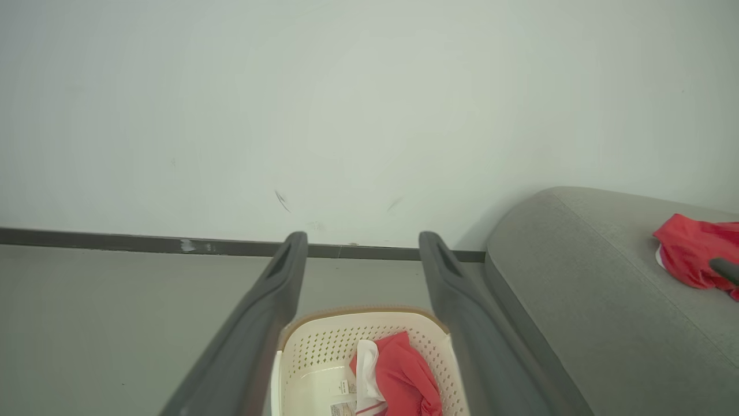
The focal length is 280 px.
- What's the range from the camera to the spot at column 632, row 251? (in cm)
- 47.2cm, roughly.
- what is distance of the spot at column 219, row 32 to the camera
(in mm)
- Around 387mm.
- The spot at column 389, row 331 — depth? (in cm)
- Maybe 49.2cm.
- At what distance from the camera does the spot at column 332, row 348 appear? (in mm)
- Depth: 471mm.
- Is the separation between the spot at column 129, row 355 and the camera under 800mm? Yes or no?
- Yes
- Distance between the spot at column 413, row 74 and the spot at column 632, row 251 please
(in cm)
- 48.5cm
